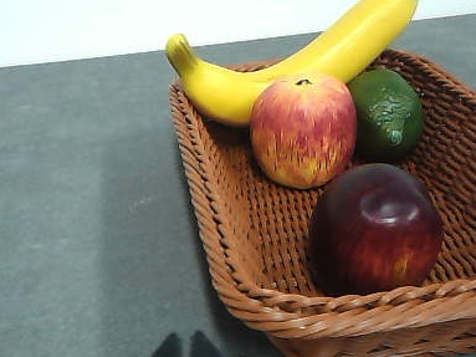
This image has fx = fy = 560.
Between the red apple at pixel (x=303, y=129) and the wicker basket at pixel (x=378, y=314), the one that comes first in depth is the wicker basket.
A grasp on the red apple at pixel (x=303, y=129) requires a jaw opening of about 2.6 inches.
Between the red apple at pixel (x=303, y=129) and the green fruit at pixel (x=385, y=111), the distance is 2.7 inches.
